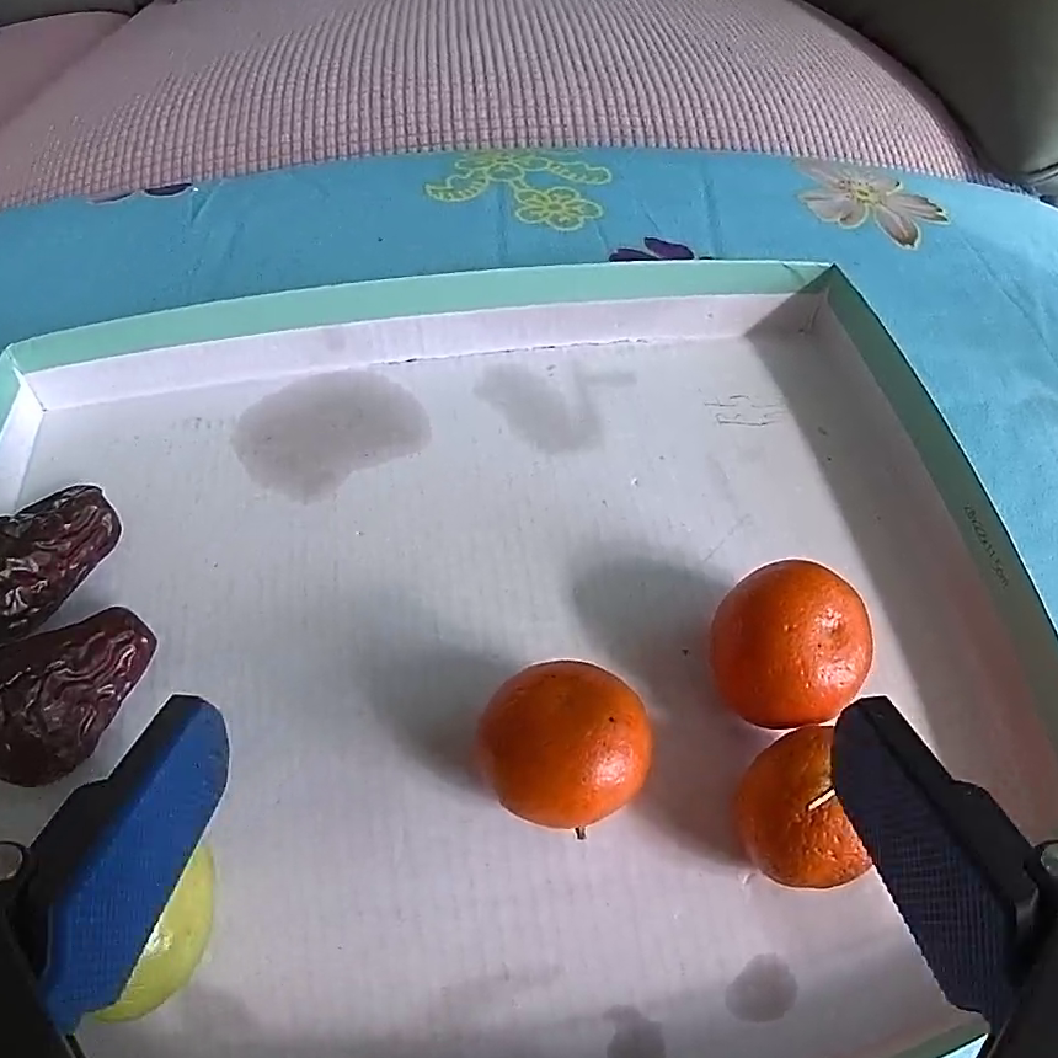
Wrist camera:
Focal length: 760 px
Is the list [the dark red wrinkled fruit at (38, 703), the tangerine at (565, 736)] already sorted by image x from smallest to largest, with x growing rightward?
yes
Is it false or true that the tangerine at (565, 736) lies on the side of the dark red wrinkled fruit at (38, 703) opposite the right?
false
